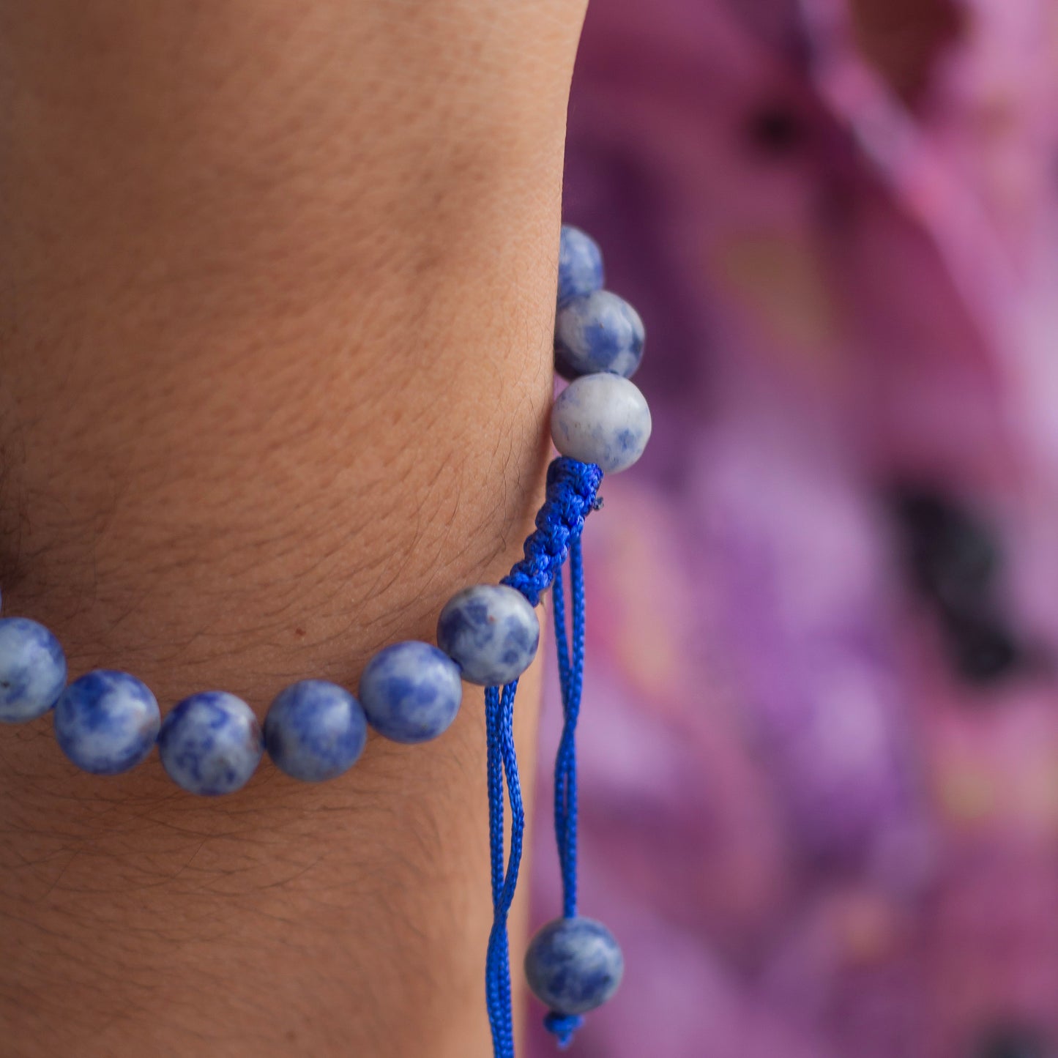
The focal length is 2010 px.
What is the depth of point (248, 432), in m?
0.14
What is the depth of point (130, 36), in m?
0.13
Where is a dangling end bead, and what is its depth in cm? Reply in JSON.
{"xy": [573, 968], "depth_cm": 17.3}
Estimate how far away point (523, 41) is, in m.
0.14
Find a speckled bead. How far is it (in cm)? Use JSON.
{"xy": [107, 722], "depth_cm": 14.5}
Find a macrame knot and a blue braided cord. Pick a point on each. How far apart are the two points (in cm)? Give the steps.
Macrame knot: pixel (556, 525), depth ≈ 15.4 cm
Blue braided cord: pixel (570, 748), depth ≈ 16.7 cm
Gap across the image ≈ 1.9 cm
Depth gap = 16.7 - 15.4 = 1.3 cm
Distance = √(gap across the image² + depth gap²) = √(1.9² + 1.3²) = 2.3 cm
